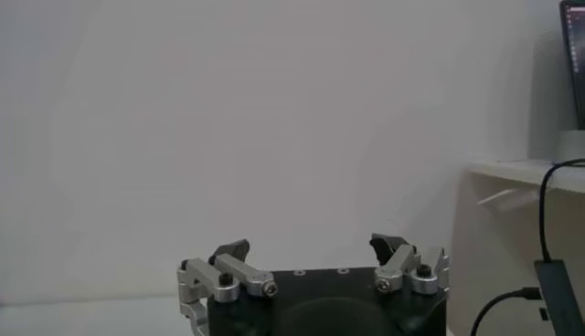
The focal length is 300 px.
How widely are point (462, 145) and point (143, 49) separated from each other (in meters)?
0.538

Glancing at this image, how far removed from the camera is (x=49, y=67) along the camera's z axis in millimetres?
492

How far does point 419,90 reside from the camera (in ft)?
1.552

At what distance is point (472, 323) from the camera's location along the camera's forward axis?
1.654 feet

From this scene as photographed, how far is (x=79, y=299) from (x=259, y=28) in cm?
56.9

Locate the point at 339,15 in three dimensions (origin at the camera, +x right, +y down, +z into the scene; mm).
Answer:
(70, -246, 467)

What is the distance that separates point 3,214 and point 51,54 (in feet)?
0.952

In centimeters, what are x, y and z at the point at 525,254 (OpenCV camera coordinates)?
(36.7, 12.8, 47.4)

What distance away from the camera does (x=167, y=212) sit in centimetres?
51.8

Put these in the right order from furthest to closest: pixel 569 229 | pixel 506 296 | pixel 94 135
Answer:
1. pixel 94 135
2. pixel 569 229
3. pixel 506 296

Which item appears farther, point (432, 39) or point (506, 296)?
point (432, 39)

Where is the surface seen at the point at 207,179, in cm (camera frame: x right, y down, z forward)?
(-14.6, 1.0, 50.6)

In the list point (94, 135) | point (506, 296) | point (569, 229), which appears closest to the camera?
point (506, 296)

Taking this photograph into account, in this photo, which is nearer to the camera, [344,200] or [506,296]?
[506,296]

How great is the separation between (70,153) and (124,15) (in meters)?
0.249

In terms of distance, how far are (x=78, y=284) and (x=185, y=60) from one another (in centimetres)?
44.6

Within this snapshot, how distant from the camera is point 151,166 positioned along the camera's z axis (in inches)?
20.07

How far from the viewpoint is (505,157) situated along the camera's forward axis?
479mm

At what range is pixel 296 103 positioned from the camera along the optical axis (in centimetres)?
48.3

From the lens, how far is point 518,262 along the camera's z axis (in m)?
0.481

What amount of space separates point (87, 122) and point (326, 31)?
0.424 metres

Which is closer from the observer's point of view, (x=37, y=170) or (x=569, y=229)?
(x=569, y=229)

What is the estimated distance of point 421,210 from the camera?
1.622 feet
